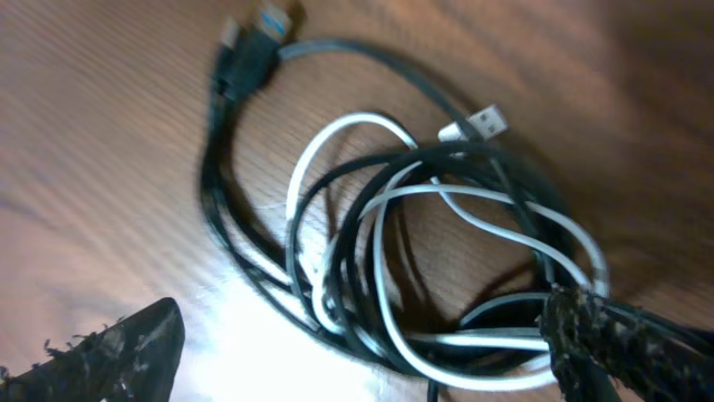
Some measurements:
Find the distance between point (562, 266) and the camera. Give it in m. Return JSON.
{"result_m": 0.144}

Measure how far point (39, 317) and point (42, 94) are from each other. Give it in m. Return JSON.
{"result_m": 0.130}

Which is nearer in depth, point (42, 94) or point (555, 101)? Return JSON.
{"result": "point (555, 101)"}

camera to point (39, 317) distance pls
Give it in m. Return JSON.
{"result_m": 0.209}

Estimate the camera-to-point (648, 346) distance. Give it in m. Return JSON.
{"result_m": 0.067}

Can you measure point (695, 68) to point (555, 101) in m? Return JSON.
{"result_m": 0.051}

